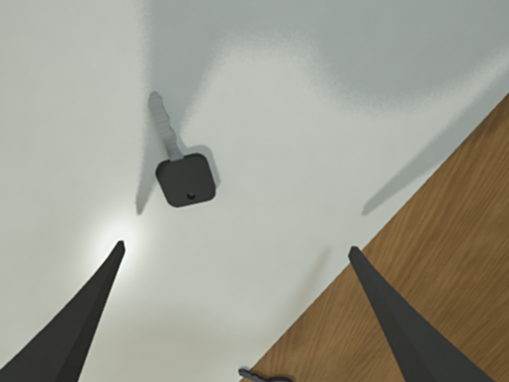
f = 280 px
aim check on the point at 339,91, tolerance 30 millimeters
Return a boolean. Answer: False
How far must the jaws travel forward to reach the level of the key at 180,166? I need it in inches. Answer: 0.4 inches more.
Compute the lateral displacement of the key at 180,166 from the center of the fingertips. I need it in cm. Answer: 2.6 centimeters to the left, approximately.
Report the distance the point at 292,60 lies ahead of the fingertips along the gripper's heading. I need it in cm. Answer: I'd say 1.4 centimeters.
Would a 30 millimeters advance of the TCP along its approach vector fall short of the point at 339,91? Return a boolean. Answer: False
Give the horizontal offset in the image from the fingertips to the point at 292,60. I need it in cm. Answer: For the point at 292,60: 1.8 centimeters to the right.
